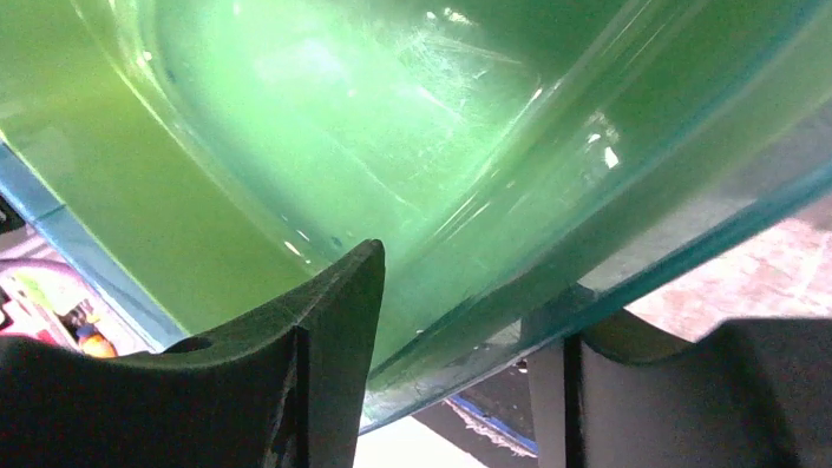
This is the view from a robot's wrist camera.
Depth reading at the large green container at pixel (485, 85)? 18.7 cm.
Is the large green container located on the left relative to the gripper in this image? No.
